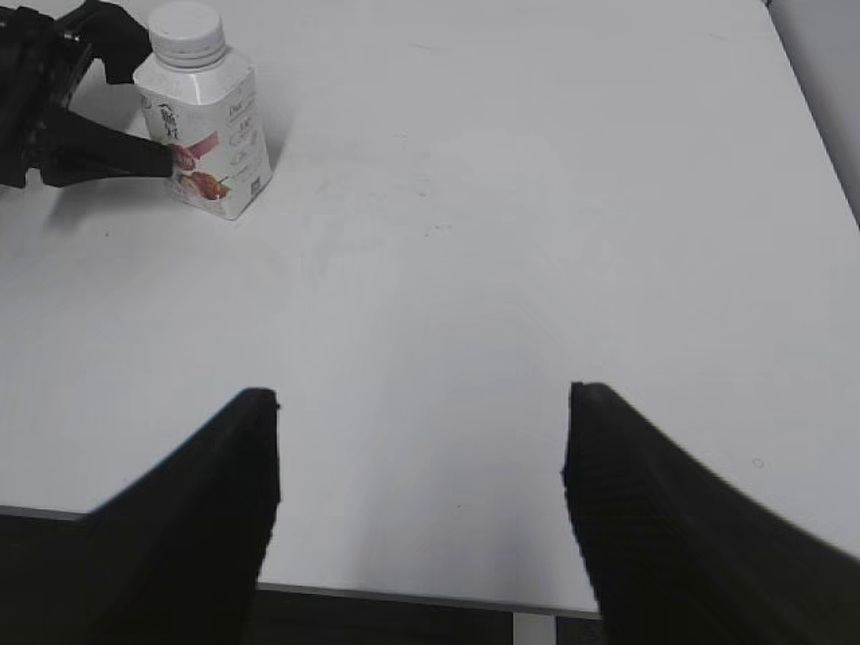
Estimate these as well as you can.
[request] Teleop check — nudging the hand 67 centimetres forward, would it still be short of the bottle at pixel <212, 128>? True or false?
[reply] false
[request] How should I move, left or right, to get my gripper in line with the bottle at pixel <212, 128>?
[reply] Easy: left.
